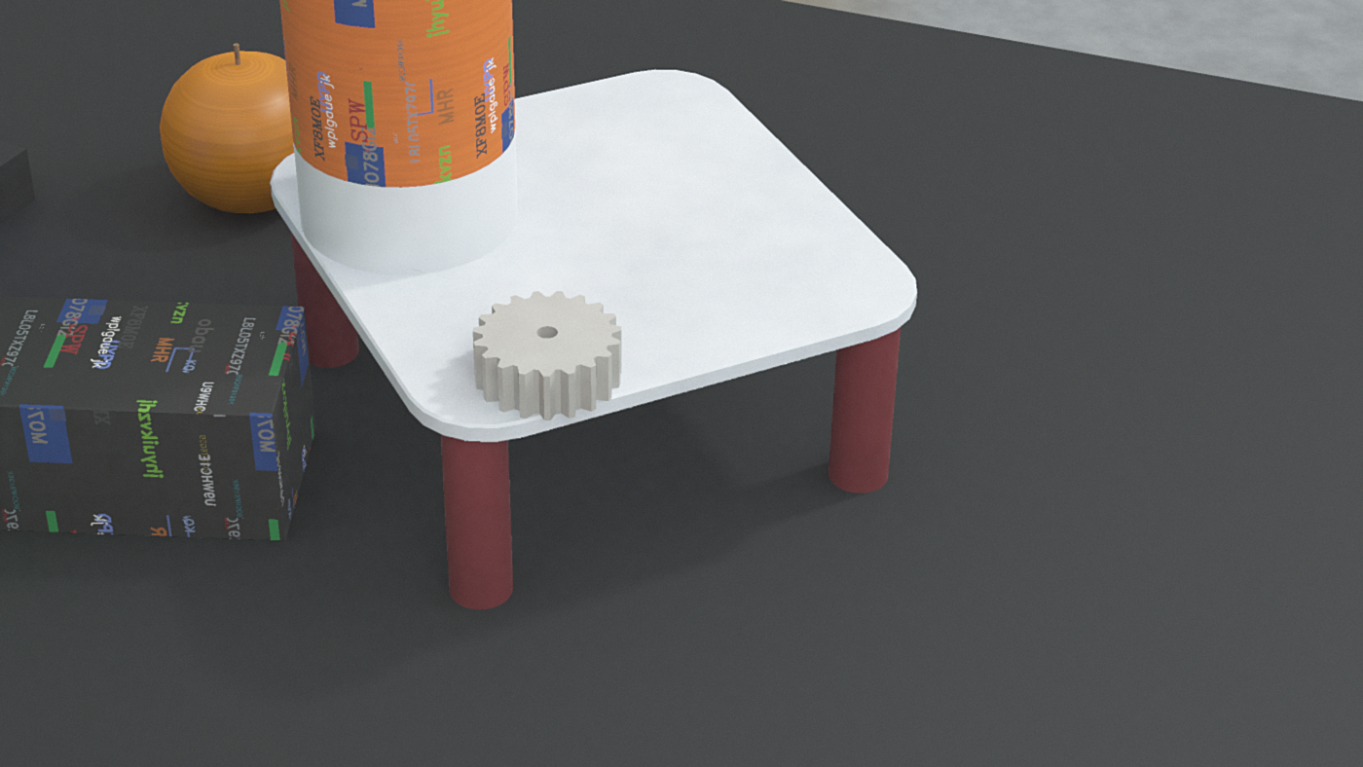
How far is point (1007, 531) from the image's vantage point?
953mm

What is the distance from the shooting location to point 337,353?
1033 mm

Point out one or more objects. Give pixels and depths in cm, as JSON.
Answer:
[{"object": "gear", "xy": [547, 354], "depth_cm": 85.3}]

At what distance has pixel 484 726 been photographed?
85.9 centimetres

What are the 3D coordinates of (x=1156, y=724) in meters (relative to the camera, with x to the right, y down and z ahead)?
(0.174, 0.125, 0.865)

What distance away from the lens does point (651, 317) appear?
908mm

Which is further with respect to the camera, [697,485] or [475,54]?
[697,485]

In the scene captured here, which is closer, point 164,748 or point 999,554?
point 164,748

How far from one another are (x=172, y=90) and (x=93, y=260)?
88mm

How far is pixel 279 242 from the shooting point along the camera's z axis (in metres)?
1.117

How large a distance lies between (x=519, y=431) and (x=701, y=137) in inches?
8.46

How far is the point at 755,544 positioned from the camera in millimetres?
944

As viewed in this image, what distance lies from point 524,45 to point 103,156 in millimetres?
237

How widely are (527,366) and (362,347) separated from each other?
0.721ft

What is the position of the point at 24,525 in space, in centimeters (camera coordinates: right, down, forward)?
(-26.1, 5.6, 94.1)

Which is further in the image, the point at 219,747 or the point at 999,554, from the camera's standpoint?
the point at 999,554

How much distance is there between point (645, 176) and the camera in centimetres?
99.2

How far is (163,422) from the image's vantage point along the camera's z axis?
2.978 ft
